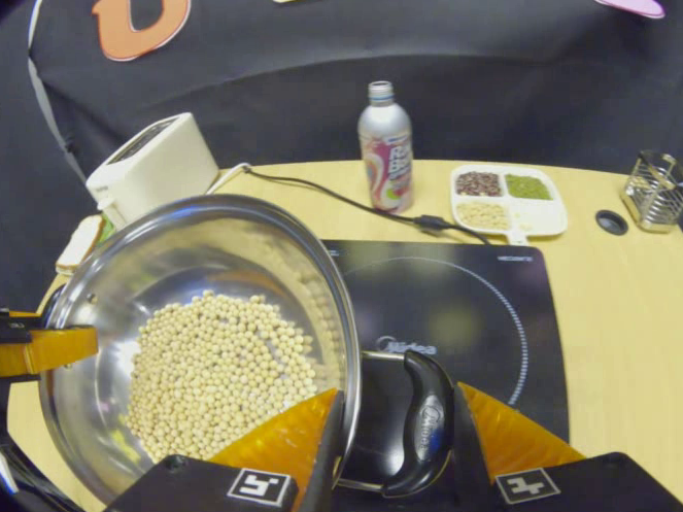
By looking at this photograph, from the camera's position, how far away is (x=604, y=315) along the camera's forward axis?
276 millimetres

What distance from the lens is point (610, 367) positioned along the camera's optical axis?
0.235 meters

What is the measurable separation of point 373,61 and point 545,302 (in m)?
0.499

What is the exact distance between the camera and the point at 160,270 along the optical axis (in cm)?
25.1

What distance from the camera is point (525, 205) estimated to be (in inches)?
16.20

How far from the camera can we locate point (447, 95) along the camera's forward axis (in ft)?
1.665

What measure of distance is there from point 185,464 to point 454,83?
62.7cm

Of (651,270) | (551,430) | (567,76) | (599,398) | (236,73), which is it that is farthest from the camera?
(236,73)

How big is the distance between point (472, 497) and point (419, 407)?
6.9cm

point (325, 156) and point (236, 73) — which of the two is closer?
point (236, 73)

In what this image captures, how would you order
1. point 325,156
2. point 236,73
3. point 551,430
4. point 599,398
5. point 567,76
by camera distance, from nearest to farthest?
point 551,430 < point 599,398 < point 567,76 < point 236,73 < point 325,156

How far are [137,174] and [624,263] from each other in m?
0.702

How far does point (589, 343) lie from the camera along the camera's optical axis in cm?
26.1

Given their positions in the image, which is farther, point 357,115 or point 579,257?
point 357,115

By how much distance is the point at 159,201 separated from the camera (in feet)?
1.593

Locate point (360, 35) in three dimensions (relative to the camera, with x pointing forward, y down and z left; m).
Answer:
(0.444, -0.418, -0.013)

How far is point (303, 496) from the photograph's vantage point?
0.066 meters

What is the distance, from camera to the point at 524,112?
49.3 cm

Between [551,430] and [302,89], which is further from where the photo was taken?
[302,89]

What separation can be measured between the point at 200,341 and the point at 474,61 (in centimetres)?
58.6

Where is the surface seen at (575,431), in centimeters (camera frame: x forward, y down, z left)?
(20.5, 18.1, -20.3)

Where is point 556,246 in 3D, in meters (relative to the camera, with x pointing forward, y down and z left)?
(0.360, -0.015, -0.270)

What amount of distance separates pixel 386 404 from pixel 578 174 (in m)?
0.526
